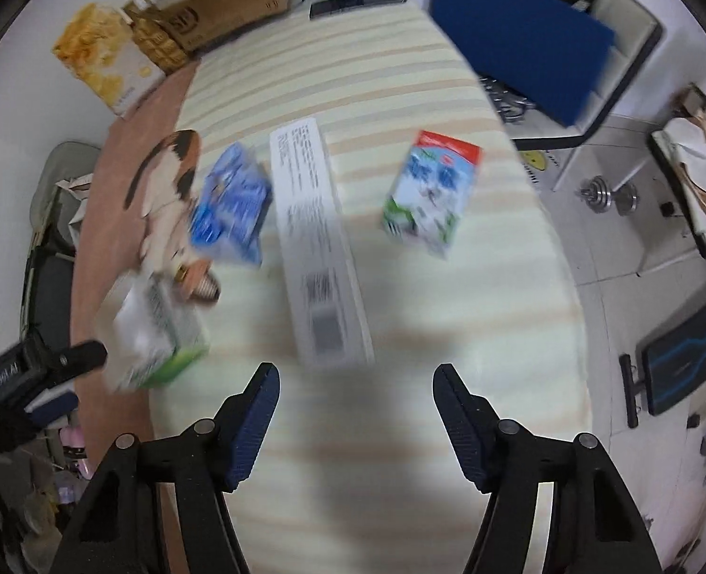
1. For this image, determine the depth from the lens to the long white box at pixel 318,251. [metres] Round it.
0.21m
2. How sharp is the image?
The image is somewhat blurry, particularly in the package at the left and the striped surface.
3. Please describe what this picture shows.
The picture shows a black two-fingered gripper above a striped surface holding a long white box, a small carton with a red top, a blue packet and a white and green package, with a cluttered tiled floor to the right.
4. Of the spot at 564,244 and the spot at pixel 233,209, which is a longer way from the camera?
the spot at 564,244
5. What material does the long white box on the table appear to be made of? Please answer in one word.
Cardboard
